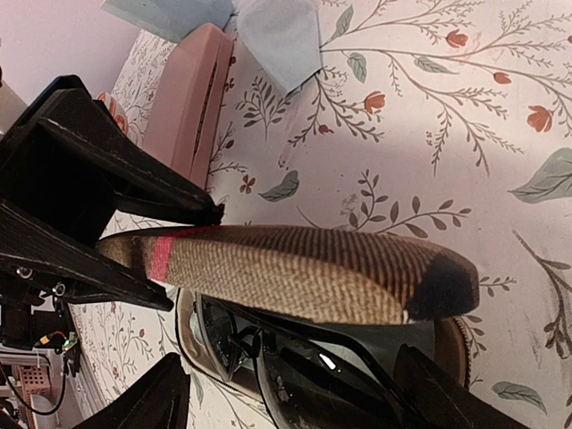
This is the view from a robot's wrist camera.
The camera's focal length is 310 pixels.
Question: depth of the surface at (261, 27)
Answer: Approx. 16.1 centimetres.

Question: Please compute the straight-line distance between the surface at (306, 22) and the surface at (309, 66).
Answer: Approx. 3.8 centimetres.

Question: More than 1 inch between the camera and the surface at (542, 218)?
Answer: Yes.

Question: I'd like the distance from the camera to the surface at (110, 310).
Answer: Approx. 29.4 centimetres.

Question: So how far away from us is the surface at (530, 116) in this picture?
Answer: Approx. 8.9 centimetres.

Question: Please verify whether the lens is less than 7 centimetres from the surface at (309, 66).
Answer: No.

